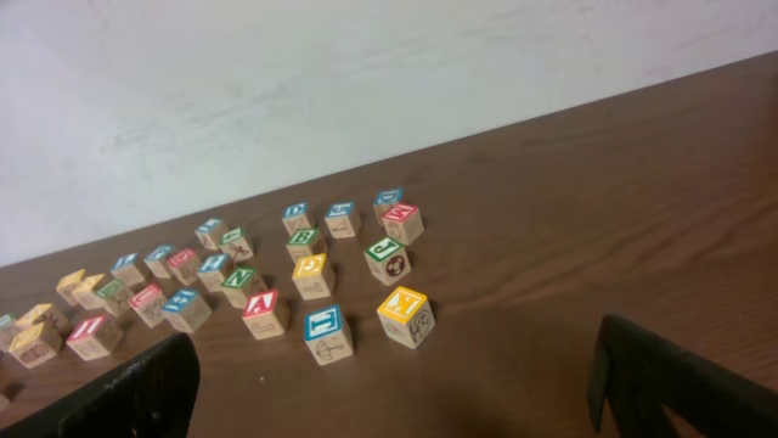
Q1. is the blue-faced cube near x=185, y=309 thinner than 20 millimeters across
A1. No

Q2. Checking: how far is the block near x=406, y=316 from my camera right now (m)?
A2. Its depth is about 0.291 meters.

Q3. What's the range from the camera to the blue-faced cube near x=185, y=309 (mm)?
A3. Depth: 384 millimeters.

